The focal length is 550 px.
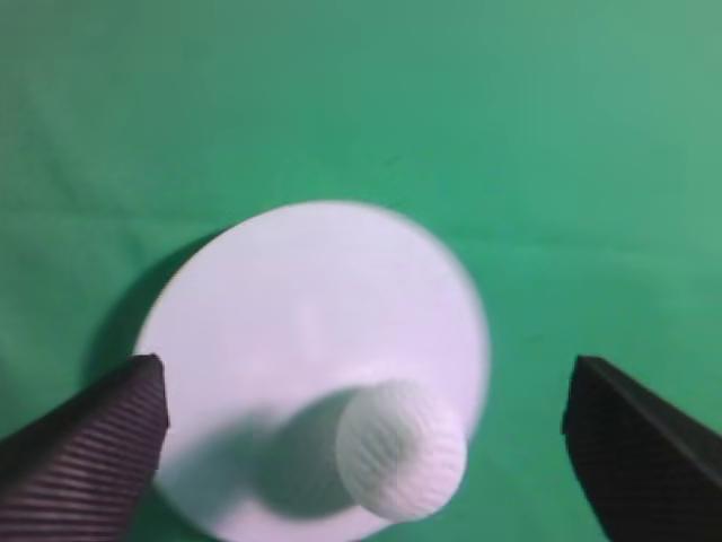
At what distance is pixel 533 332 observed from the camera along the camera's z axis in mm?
202

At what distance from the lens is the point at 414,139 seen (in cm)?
19.5

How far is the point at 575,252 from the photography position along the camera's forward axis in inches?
7.88

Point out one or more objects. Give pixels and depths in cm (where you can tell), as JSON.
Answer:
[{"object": "plate", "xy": [306, 340], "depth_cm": 19.1}, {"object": "ball", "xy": [403, 451]}, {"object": "table", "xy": [564, 136], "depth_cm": 19.6}]

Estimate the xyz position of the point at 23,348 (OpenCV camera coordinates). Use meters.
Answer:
(-0.117, 0.033, 0.194)

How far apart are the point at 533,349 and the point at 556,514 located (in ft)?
0.207

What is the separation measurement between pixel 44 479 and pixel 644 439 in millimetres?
92

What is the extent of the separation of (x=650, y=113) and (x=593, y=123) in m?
0.020

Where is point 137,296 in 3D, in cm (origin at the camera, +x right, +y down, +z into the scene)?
(-7.8, 1.6, 19.5)

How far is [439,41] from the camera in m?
0.192

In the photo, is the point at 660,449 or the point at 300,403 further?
the point at 300,403

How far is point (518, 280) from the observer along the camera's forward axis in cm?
20.0

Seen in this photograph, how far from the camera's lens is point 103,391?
3.83 inches

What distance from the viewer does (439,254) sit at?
0.646ft

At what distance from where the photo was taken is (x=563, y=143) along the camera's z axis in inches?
7.74

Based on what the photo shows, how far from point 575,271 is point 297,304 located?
0.330 feet

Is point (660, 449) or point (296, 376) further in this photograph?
point (296, 376)
